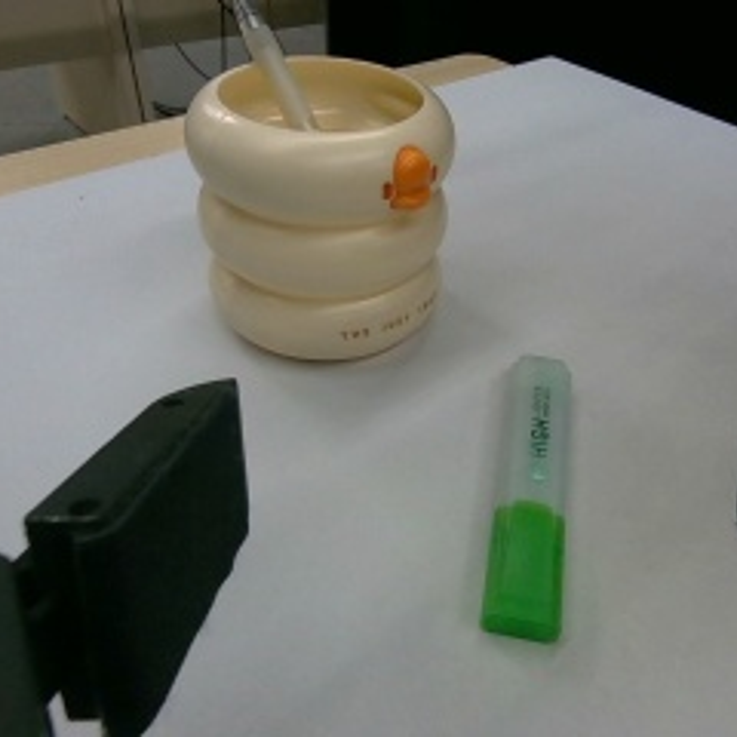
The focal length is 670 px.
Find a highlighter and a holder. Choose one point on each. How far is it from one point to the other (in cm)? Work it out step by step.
Highlighter: pixel (529, 499), depth ~ 22.7 cm
Holder: pixel (320, 198), depth ~ 23.0 cm
Gap across the image ~ 12.6 cm
Depth gap = 23.0 - 22.7 = 0.3 cm
Total distance = sqrt(gap across the image**2 + depth gap**2) = sqrt(12.6**2 + 0.3**2) = 12.6 cm
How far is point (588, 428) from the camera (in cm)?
27.3
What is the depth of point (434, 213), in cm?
26.7
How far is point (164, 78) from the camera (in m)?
1.96
